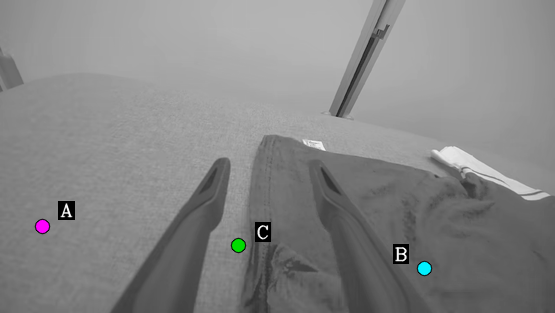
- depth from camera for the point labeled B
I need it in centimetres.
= 16
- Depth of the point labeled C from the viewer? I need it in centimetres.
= 15
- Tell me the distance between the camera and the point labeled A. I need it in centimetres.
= 13
